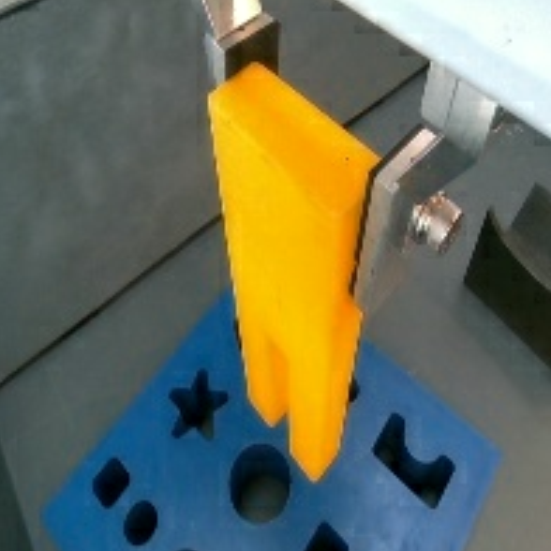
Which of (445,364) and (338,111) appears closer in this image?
(445,364)

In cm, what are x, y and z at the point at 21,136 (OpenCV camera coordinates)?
(-23.0, -9.4, 40.2)

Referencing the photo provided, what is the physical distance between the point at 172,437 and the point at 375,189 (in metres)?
0.254

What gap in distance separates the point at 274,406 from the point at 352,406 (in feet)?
0.348

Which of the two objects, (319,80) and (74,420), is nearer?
(74,420)

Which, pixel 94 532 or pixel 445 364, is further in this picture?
pixel 445 364

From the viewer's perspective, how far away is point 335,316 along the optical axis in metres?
0.142

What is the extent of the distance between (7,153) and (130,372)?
0.184 meters

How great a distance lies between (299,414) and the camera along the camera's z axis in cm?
20.2

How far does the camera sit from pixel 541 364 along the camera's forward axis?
38.7 cm

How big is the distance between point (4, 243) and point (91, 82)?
13.8 cm

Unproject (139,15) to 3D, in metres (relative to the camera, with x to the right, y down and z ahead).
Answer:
(-0.134, -0.192, 0.443)

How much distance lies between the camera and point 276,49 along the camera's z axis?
150mm

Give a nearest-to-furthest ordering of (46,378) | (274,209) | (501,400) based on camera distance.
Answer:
(274,209) < (501,400) < (46,378)

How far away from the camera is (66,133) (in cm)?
41.8

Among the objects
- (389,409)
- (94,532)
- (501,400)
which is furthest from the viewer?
(501,400)

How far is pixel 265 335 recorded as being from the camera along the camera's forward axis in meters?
0.189

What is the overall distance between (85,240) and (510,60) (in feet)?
1.380

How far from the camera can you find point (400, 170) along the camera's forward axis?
0.108 metres

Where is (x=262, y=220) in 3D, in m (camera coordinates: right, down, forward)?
(-0.004, -0.013, 0.143)

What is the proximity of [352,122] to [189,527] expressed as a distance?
0.414 metres

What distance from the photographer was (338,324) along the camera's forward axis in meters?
0.147

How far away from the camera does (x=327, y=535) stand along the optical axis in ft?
0.973
